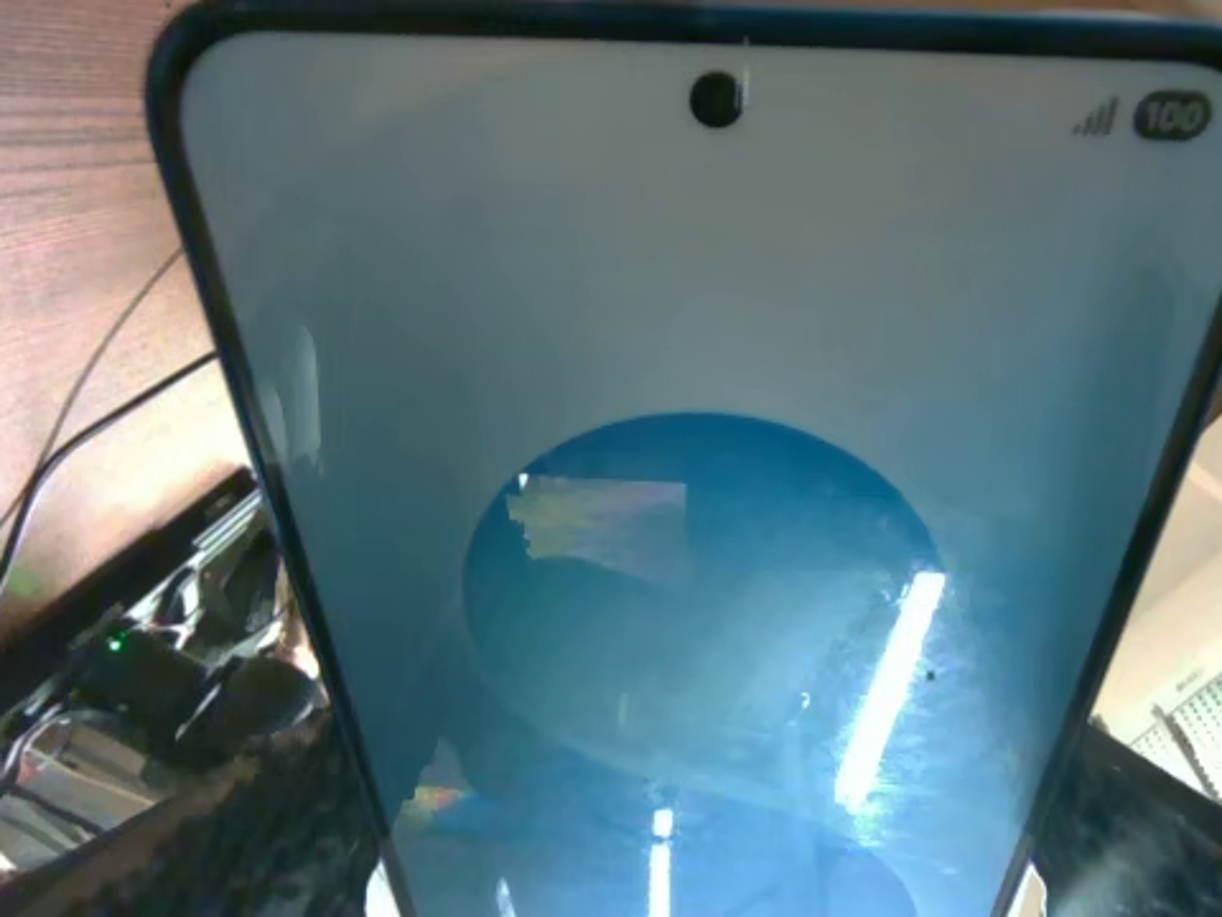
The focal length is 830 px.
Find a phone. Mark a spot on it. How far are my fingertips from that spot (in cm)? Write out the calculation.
Where the fingertips would meet: at (716, 752), depth ≈ 9.5 cm
Phone: at (726, 301), depth ≈ 6.0 cm
Ahead = object depth - fingertip depth = 6.0 - 9.5 = -3.5 cm
Right of the fingertips ≈ 0.1 cm
Down from the fingertips ≈ -4.5 cm
Straight-line distance = √(ahead² + right² + down²) = √((-3.5)² + 0.1² + (-4.5)²) = 5.7 cm
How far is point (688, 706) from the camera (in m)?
0.081
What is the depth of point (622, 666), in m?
0.079
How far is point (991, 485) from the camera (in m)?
0.067
